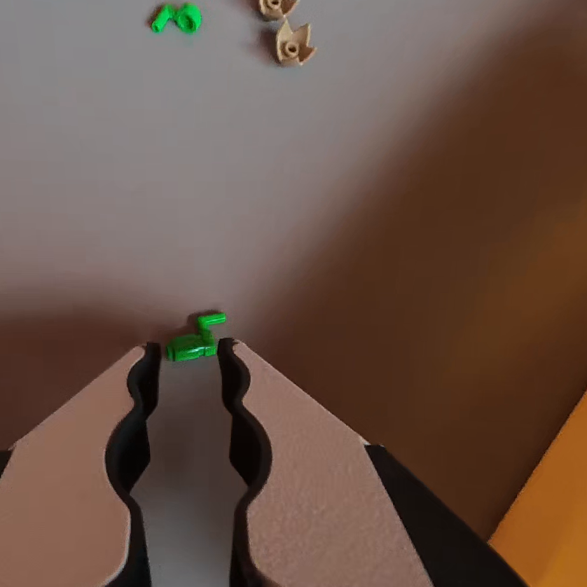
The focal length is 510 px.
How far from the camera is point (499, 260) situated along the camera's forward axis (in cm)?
21.6

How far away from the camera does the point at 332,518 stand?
77 millimetres

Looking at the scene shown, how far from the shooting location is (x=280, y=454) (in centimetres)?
9.0

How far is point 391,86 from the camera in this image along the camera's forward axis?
0.216m

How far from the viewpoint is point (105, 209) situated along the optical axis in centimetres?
16.2

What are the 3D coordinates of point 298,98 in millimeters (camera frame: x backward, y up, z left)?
(-199, 65, 1)

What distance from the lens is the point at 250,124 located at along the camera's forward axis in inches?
7.46

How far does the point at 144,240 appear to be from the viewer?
0.540 feet

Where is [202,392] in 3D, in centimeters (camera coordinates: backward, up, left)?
(-15.9, -3.2, 3.0)

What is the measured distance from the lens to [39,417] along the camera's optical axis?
0.138 metres

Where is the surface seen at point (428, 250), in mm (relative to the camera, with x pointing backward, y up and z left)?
(-205, 12, -46)

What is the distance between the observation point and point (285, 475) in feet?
0.279
